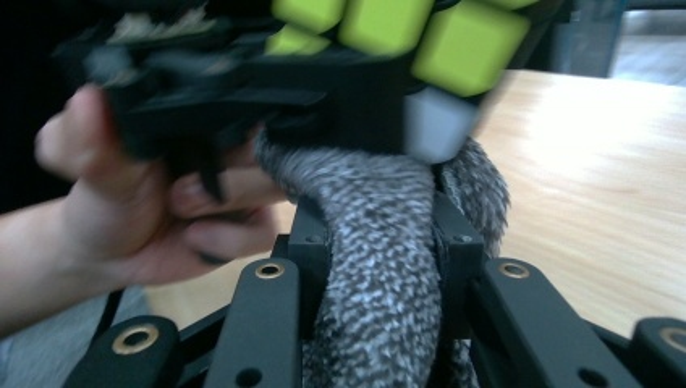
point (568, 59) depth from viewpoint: 151.9 centimetres
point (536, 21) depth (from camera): 6.7 centimetres
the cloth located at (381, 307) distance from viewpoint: 6.7 centimetres
